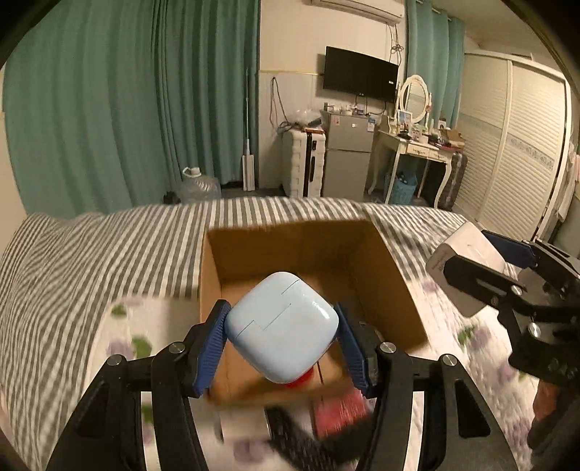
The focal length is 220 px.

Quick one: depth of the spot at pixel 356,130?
155.6 cm
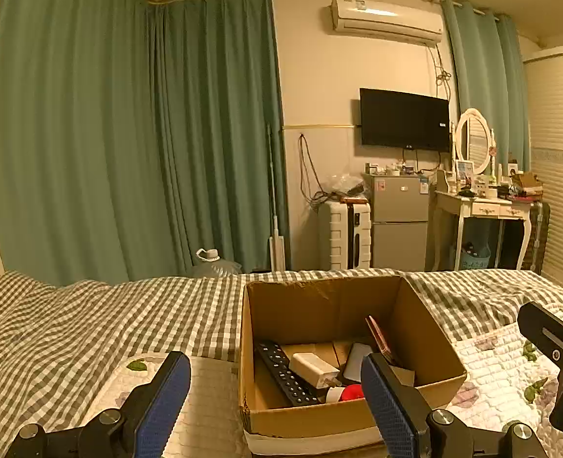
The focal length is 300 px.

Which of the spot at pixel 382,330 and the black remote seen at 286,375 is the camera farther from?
the spot at pixel 382,330
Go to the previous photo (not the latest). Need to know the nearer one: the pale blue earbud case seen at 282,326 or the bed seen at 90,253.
the pale blue earbud case
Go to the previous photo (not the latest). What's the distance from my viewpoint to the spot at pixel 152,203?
161.6 cm
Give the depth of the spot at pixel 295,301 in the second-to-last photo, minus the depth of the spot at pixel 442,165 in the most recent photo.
-203.0 cm
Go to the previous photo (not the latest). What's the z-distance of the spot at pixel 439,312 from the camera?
30.9 cm
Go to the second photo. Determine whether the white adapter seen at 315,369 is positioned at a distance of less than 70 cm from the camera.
yes
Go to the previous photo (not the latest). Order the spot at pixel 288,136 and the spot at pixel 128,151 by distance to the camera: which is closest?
the spot at pixel 128,151
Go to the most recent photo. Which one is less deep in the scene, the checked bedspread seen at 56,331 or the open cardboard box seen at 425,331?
the open cardboard box
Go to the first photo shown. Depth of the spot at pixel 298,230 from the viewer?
28.5 cm
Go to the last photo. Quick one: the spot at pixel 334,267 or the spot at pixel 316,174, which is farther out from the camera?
the spot at pixel 316,174
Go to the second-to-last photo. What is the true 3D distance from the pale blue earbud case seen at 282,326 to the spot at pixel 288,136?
182.2 cm
